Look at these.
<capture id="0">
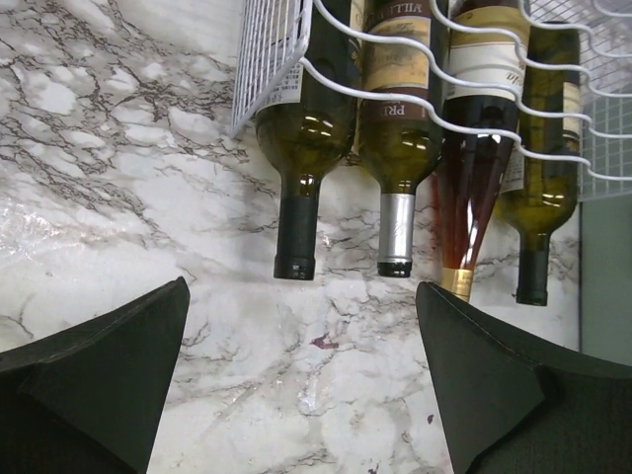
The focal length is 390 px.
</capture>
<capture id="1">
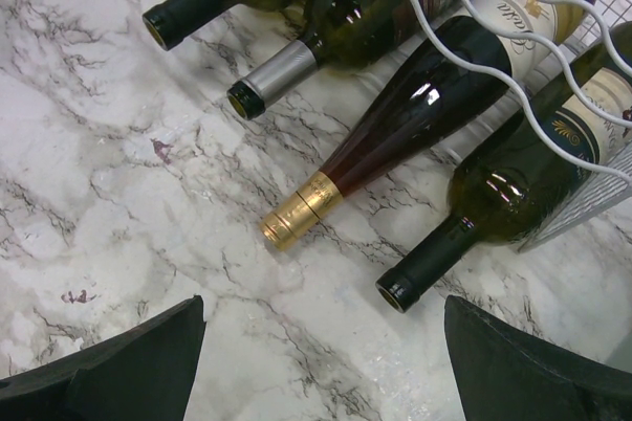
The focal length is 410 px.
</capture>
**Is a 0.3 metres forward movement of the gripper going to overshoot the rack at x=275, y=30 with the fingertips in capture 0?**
Yes

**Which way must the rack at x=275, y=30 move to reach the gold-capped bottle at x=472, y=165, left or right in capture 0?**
right

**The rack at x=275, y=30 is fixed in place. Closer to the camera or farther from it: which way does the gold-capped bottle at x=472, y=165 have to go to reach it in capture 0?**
closer

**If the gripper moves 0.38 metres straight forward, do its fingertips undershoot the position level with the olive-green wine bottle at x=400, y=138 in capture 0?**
No

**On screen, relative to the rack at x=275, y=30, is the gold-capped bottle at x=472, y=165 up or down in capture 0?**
down

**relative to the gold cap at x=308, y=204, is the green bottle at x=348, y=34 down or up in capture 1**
up

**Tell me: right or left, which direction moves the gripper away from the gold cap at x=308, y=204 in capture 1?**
right

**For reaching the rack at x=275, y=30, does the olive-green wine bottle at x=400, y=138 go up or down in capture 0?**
up

